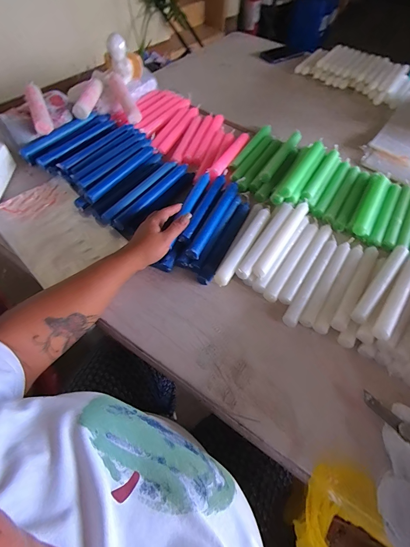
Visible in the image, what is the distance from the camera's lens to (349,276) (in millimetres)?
490

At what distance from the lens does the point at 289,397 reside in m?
0.39

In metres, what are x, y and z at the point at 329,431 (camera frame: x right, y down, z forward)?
(0.157, 0.199, 0.363)

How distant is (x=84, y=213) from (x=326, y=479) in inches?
22.33

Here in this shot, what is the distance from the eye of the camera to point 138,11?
196.7 cm

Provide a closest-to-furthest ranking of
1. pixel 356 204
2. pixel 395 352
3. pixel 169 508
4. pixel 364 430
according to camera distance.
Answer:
pixel 169 508 → pixel 364 430 → pixel 395 352 → pixel 356 204

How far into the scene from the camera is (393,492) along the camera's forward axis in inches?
12.88

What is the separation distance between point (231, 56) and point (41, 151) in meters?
0.78

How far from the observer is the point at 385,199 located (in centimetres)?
59.6

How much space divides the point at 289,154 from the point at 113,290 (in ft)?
1.63

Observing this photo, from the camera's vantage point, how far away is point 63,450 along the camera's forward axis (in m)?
0.23

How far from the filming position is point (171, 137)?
69.6 centimetres

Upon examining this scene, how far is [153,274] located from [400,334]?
15.08 inches

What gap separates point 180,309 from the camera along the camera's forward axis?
1.503 feet

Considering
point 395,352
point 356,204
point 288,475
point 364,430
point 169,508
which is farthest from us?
point 356,204

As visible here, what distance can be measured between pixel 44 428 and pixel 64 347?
0.17 metres

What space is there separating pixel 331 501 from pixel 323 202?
0.49 meters

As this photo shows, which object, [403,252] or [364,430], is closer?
[364,430]

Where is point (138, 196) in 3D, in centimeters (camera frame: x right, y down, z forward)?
(-12.4, -14.4, 54.0)

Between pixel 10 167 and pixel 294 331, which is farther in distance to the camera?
pixel 10 167

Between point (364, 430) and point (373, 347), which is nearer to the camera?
point (364, 430)

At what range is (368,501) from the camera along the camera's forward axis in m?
0.33

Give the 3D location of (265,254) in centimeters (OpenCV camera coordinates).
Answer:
(10.1, -3.1, 48.6)
